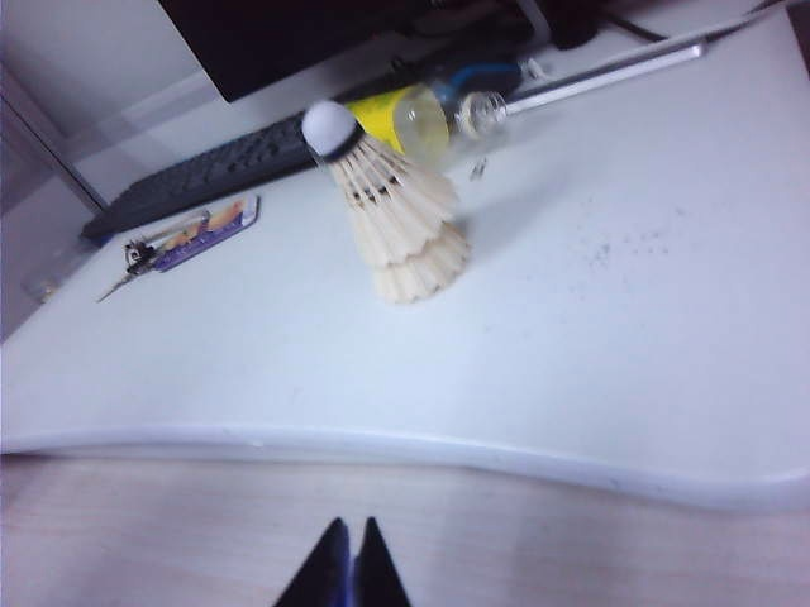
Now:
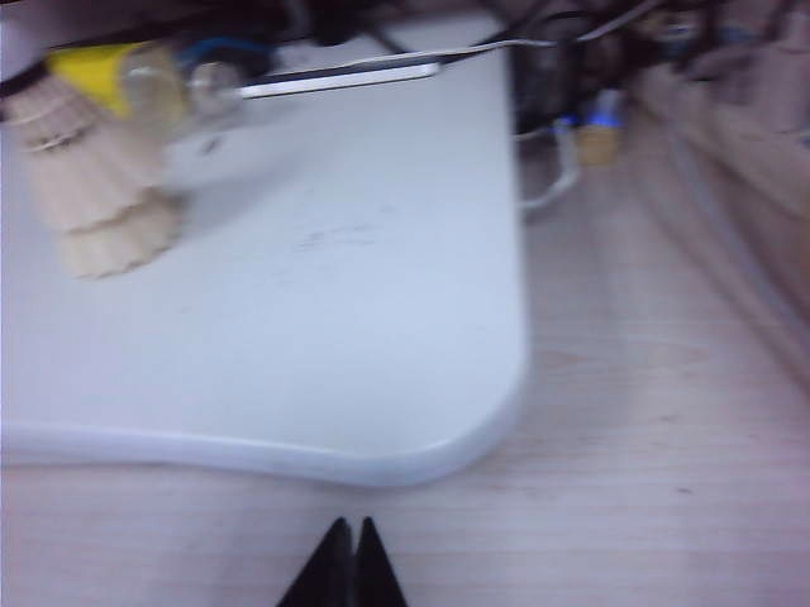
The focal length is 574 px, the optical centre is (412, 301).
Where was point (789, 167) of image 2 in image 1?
out of view
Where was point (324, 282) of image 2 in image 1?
[628, 294]
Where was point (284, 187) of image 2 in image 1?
[561, 201]
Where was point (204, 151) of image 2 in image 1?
[473, 176]
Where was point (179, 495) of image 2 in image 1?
[501, 499]
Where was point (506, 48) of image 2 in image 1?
[785, 10]
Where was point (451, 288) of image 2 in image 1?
[785, 291]
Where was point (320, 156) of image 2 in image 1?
[592, 163]
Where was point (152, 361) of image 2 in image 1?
[474, 377]
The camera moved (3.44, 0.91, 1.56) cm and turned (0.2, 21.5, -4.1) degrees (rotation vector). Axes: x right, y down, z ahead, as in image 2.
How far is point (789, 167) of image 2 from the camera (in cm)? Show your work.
Same point in image 1: out of view, so can't triangulate
Depth by eye ≈ 30.9 cm
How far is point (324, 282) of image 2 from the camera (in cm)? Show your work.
Same point in image 1: (628, 294)
Lens distortion: small
With the camera's turn undone = (628, 294) rotated by (-0.2, -21.5, 4.1) degrees = (403, 303)
Shift in x = 403 − 324 = 79 px
Pixels from centre = 403 − 412 = -9 px
Depth = (focal length × move right − pixels from centre × move ahead) ÷ shift = (574 × 3.44 − (-9) × 1.56) ÷ 79 = (1974.56 − (-14.04)) ÷ 79 = 1988.6 ÷ 79 = 25.2 cm
